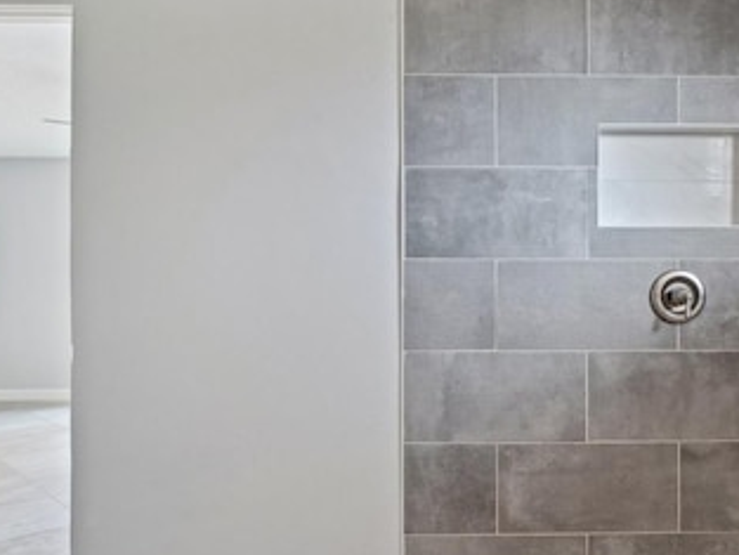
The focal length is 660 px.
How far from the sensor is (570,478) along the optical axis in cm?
197

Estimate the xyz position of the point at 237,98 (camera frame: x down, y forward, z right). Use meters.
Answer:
(-0.56, 2.15, -0.40)

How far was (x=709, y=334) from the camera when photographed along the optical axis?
1.91m

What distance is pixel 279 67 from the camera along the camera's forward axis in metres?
2.13

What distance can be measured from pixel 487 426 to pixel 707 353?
722mm

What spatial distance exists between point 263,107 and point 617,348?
134 cm

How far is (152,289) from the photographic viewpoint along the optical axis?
85.4 inches

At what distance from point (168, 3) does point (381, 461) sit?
1.58 metres

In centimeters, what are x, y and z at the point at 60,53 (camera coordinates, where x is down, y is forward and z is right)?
(-130, 415, -176)

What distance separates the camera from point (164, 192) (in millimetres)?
2168

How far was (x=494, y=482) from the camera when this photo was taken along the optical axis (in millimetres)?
2005

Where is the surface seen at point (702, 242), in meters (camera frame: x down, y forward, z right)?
(-0.11, 1.92, 1.04)

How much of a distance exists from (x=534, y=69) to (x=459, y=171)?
0.39 m

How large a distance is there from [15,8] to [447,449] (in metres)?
1.94

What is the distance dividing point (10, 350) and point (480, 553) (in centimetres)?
644

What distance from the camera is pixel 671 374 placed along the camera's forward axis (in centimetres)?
193

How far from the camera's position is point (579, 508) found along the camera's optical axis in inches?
77.2

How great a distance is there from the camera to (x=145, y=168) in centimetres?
218
